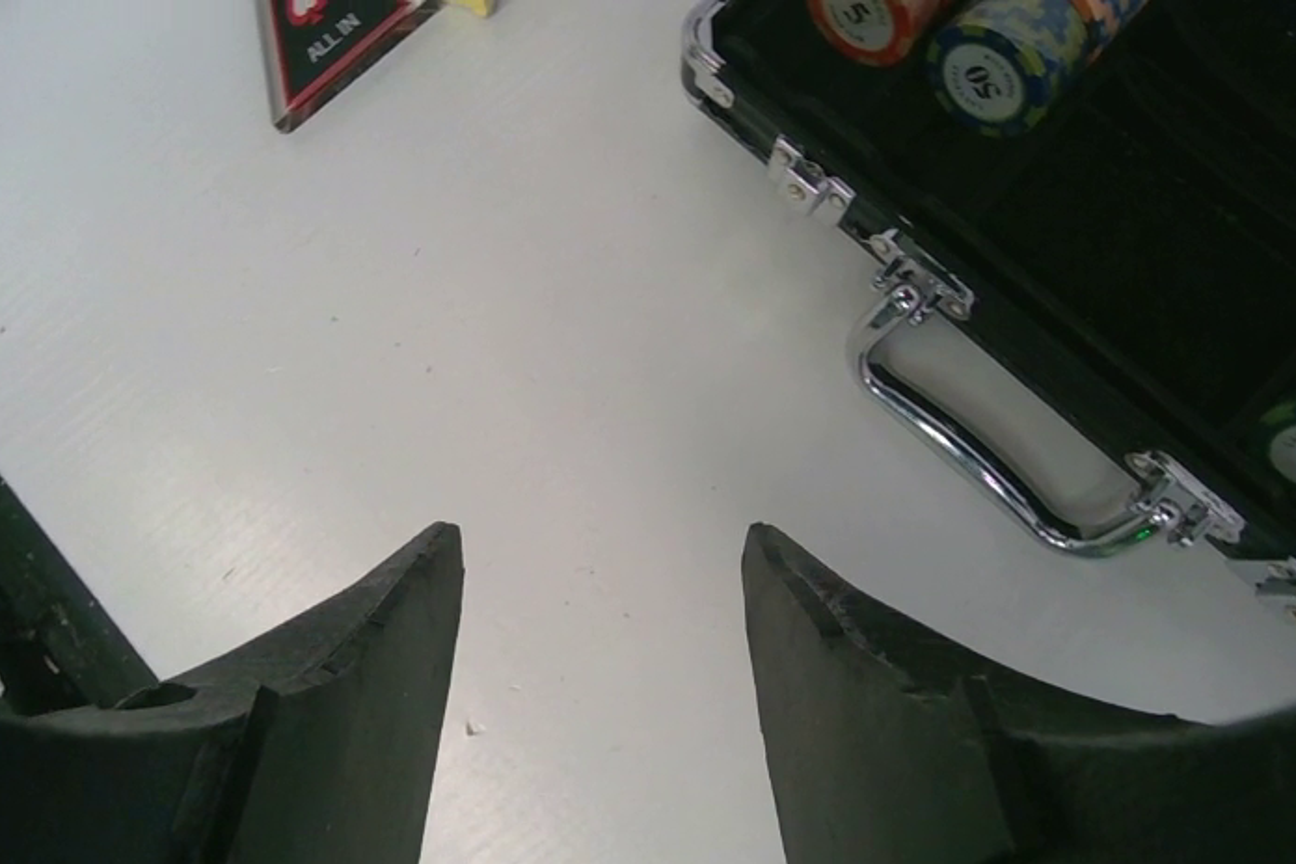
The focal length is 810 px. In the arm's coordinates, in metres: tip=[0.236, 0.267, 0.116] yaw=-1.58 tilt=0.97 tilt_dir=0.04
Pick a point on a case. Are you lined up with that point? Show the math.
Case: at (1149, 243)
Spot straight below the gripper: (628, 525)
Gap right in the picture ≈ 0.164 m
Gap up in the picture ≈ 0.089 m
Picture right, in the arm's axes = (cos(yaw), sin(yaw)) = (cos(-1.58), sin(-1.58)) = (-0.009, -1.000)
Picture up, in the arm's axes = (-sin(yaw), cos(yaw)) = (1.000, -0.009)
Move = gap right × picture right + gap up × picture up = 0.164 × (-0.009, -1.000) + 0.089 × (1.000, -0.009) = (0.088, -0.165) m
Target = tip + move = (0.236, 0.267) + (0.088, -0.165) = (0.324, 0.102) m
Distance to move = √(0.088² + (-0.165)²) = 0.187 m
Lined up (within 0.02 m)? 0.187 ≥ 0.02, so no
